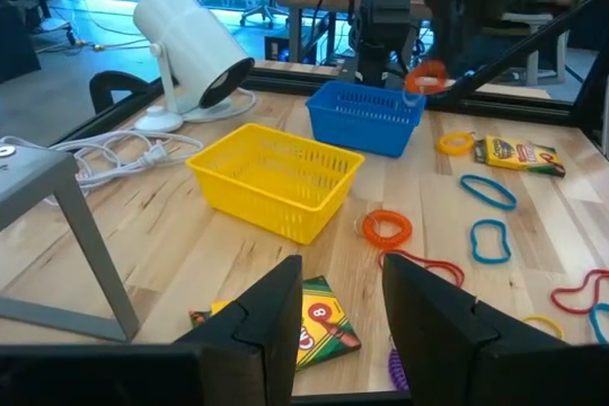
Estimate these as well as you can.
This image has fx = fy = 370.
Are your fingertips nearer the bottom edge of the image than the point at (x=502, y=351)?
No.

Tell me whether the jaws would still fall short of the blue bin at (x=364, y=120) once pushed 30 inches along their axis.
No

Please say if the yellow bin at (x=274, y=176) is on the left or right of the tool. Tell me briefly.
Going by the photo, left.

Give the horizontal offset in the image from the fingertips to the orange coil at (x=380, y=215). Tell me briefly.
About 2.4 inches to the right.

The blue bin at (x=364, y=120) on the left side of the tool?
No

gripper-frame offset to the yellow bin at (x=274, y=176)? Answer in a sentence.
It's 2.3 inches to the left, 2.5 inches down and 13.2 inches forward in the gripper's frame.

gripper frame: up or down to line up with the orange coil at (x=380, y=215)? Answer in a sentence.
It's down in the gripper's frame.

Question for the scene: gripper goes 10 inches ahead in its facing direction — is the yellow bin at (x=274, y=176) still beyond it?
Yes

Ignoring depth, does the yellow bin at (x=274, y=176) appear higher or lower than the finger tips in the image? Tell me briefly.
In the image, the yellow bin at (x=274, y=176) appears higher than the finger tips.

